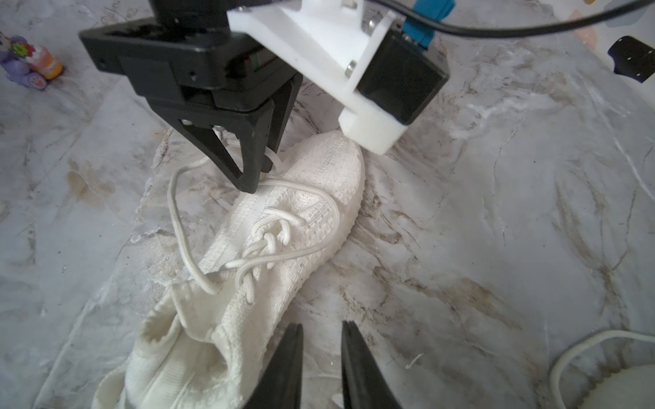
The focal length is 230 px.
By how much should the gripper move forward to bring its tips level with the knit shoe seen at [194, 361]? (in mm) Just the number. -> 11
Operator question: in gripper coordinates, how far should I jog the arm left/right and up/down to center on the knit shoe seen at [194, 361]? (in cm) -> left 6.9, then down 3.7
